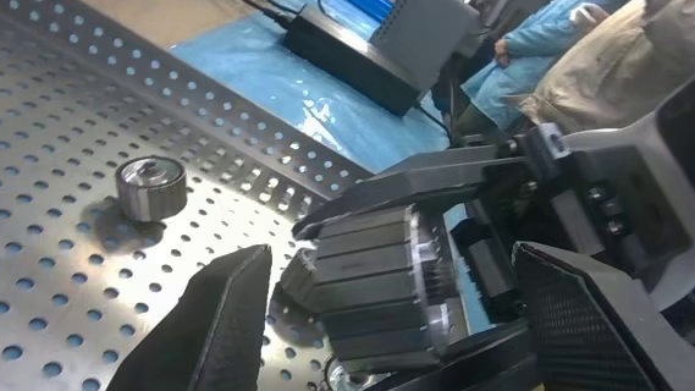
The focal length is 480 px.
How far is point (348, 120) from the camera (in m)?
0.560
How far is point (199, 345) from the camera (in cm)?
6.8
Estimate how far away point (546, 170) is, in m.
0.140
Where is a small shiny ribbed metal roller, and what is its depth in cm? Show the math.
Position in the image: (153, 181)
Edges: (119, 193), (186, 184)
Size in the image = sqrt((186 - 119)**2 + (193 - 184)**2) = 68 px
True size ~ 3.4 cm
Depth = focal length * true size / size in the image = 480 * 3.4 / 68 = 24.0 cm
